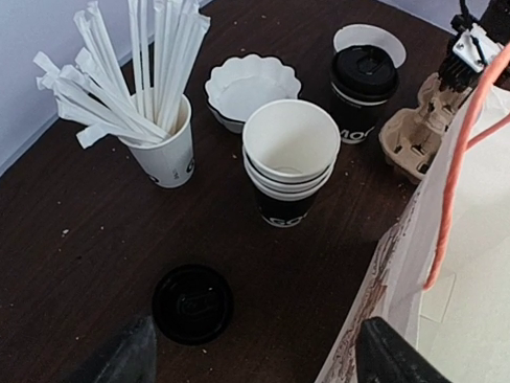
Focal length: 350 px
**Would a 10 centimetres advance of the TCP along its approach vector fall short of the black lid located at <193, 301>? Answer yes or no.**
Yes.

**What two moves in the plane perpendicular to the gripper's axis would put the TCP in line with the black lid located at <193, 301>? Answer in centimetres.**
6.8 to the left, 20.5 down

